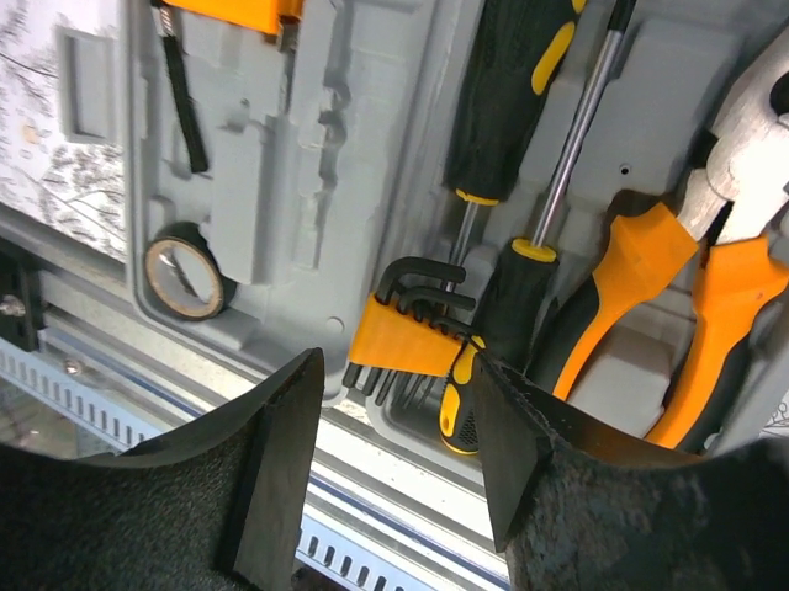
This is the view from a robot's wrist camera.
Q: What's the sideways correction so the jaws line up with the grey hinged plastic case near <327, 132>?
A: About 2.5 cm left.
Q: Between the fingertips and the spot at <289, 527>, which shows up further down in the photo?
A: In the photo, the spot at <289, 527> appears further down.
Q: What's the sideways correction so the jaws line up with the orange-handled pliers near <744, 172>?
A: About 8.6 cm right.
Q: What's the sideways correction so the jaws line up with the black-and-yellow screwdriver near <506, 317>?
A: About 3.6 cm right.
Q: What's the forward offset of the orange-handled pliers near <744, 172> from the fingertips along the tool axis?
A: Looks like 1.9 cm.
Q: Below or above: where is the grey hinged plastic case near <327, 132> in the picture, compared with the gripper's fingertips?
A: The grey hinged plastic case near <327, 132> appears above the gripper's fingertips in the picture.
